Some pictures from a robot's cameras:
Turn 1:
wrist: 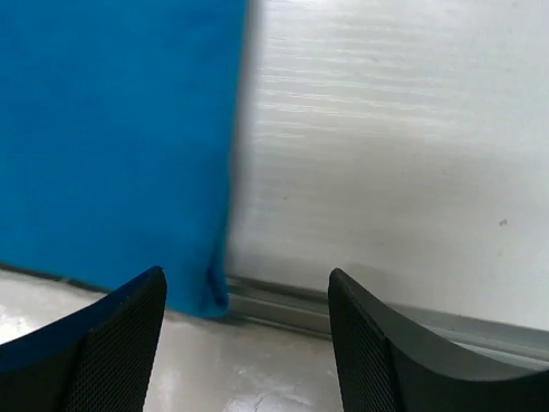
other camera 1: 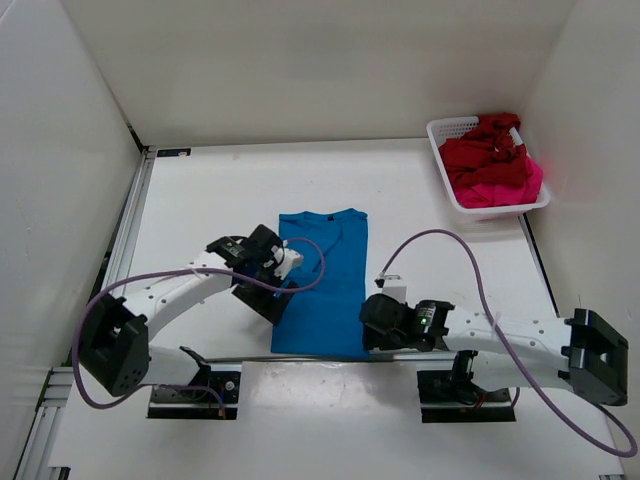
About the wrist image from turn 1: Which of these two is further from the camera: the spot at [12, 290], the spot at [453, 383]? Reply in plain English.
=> My answer is the spot at [12, 290].
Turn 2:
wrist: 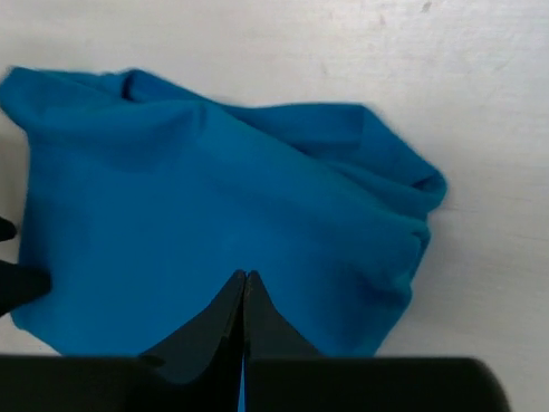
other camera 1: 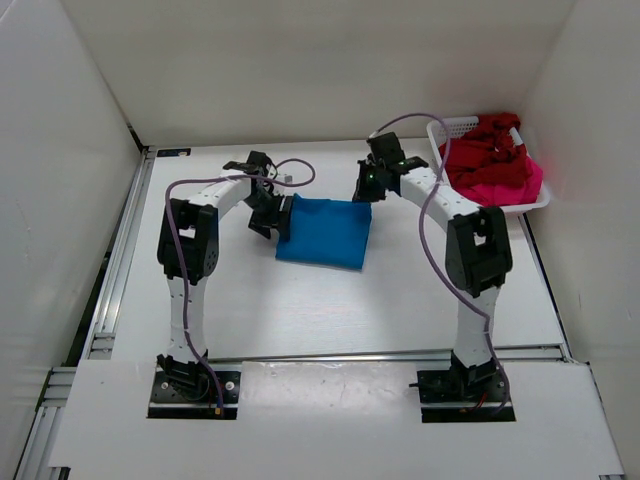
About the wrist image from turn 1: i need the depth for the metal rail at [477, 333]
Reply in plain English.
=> Roughly 16.9 cm.
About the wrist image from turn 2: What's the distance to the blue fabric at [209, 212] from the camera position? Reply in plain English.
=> 23.7 cm, roughly.
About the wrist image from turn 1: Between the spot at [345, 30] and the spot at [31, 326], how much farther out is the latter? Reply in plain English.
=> The spot at [31, 326] sits 6.6 cm further back.
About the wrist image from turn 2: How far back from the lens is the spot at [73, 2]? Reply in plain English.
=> It's roughly 25.0 cm from the lens.
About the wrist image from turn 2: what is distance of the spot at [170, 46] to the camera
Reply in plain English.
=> Estimated at 23.4 cm.
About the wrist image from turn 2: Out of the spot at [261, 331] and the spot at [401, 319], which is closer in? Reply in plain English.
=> The spot at [261, 331] is in front.
